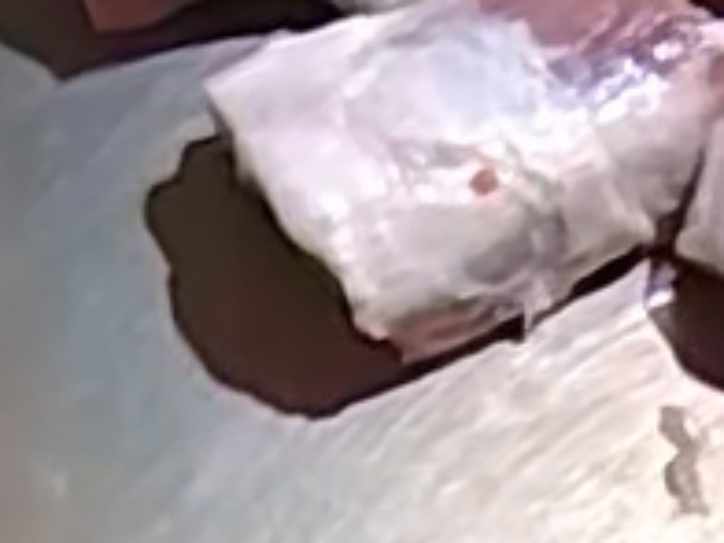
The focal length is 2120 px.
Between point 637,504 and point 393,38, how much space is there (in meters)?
0.183

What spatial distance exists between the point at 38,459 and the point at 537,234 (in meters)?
0.179

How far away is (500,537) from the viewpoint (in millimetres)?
681

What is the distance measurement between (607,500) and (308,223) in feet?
0.434

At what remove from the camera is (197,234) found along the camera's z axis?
75.5cm

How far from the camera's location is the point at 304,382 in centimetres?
71.6

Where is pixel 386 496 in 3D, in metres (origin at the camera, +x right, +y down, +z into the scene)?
(0.008, 0.072, 0.687)

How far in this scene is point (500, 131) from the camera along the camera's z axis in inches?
27.59

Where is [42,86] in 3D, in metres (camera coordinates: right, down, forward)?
(-0.121, -0.070, 0.809)

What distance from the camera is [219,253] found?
750 millimetres

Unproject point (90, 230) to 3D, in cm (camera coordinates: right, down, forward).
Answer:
(-9.6, -1.5, 75.6)

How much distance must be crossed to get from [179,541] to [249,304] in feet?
0.295

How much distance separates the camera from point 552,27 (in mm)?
733

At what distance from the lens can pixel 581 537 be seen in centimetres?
68.1

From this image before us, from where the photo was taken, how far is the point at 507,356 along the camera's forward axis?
72.7 centimetres

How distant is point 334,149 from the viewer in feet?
2.279

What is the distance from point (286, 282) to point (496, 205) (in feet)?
0.273
